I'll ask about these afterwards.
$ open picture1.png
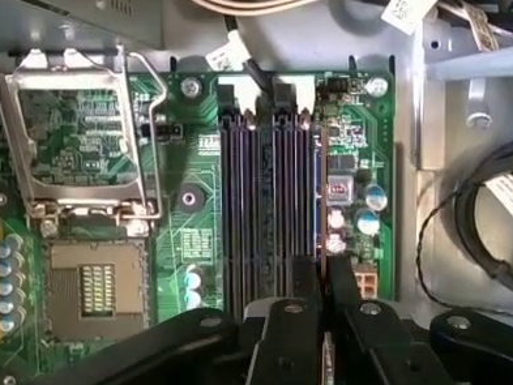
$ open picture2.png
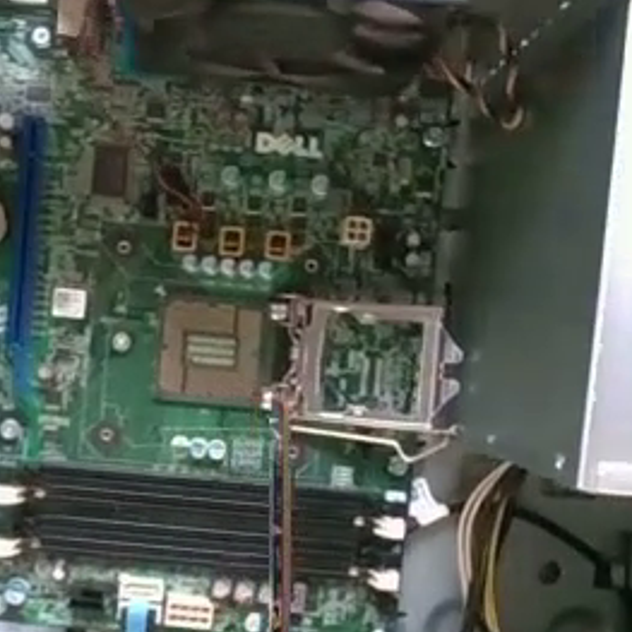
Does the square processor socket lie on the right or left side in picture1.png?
left
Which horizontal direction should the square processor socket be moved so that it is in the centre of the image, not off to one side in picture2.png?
right
